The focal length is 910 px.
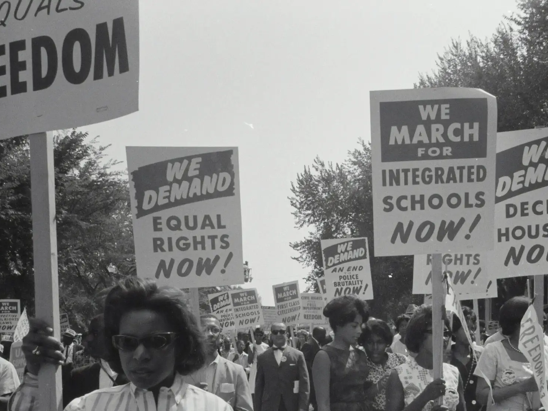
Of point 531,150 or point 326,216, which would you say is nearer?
point 531,150

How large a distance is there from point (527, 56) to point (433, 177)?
2892 centimetres

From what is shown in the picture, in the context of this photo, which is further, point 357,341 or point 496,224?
point 496,224

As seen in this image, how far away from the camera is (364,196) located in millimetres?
45524

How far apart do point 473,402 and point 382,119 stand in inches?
92.4

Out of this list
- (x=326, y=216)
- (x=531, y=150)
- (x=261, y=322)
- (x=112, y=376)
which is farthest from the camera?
(x=326, y=216)

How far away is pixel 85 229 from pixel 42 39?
102 feet

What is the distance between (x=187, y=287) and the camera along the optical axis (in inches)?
362

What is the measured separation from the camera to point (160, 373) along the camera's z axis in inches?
117

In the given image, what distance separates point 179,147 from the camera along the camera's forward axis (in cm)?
934

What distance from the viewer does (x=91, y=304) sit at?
45.1 meters

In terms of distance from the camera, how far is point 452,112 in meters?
7.16

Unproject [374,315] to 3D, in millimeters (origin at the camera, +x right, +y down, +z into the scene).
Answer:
(6037, 6606, 54730)

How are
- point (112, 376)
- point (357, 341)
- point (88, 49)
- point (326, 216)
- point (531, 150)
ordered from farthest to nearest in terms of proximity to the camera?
point (326, 216)
point (531, 150)
point (357, 341)
point (112, 376)
point (88, 49)

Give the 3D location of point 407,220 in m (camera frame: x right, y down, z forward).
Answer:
(1.05, 0.12, 7.17)

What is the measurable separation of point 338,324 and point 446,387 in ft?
4.93

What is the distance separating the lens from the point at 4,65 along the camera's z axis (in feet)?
13.3

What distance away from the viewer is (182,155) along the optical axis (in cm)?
935

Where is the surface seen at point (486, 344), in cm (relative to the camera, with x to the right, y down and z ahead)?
(172, 112, 735)

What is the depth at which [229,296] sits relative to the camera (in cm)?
2350

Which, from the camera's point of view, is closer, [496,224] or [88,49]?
[88,49]

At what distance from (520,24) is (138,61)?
93.5ft

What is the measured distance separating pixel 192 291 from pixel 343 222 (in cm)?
3889
